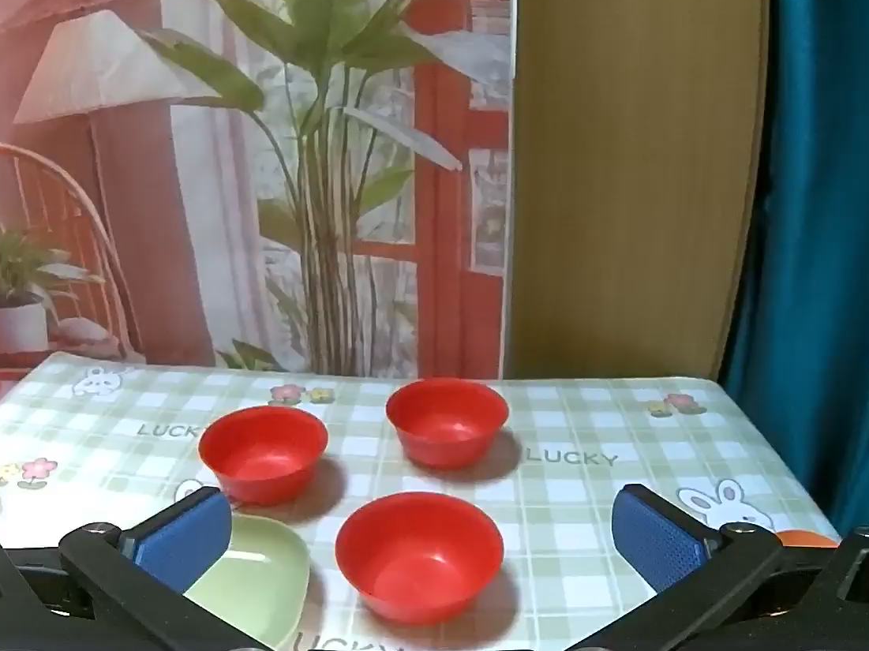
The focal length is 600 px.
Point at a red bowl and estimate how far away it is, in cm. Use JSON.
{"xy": [419, 557], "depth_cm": 45.0}
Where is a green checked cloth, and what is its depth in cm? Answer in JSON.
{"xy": [86, 439], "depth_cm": 59.3}
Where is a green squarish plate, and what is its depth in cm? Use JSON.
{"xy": [257, 585], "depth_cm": 42.6}
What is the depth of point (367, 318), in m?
0.762
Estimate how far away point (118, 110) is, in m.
0.617
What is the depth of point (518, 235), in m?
0.743
